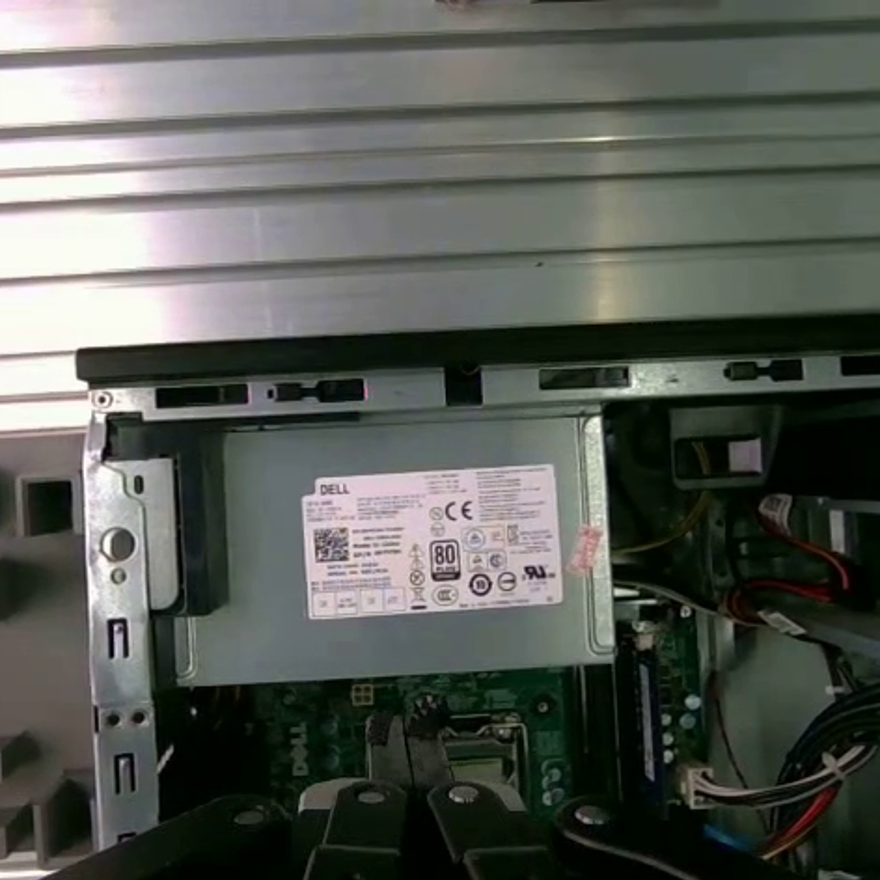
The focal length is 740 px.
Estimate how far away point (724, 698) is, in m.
0.37
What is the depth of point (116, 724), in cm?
20.6
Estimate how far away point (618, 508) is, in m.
0.37
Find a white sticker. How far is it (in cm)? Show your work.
Pixel: (448, 539)
Endpoints: (304, 550), (559, 533)
Size in pixels = √((559 - 304)² + (550 - 533)²) = 256 px
True size ≈ 7.7 cm
Depth = focal length × true size / size in pixels = 740 × 7.7 / 256 = 22.3 cm
